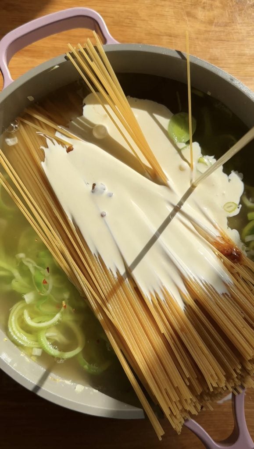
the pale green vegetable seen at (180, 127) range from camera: 49.6 cm.
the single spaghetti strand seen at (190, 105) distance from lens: 45.5 cm.
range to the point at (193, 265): 45.4 cm.
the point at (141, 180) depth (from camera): 47.4 cm.
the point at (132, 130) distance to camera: 47.2 cm.
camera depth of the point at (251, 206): 48.6 cm.
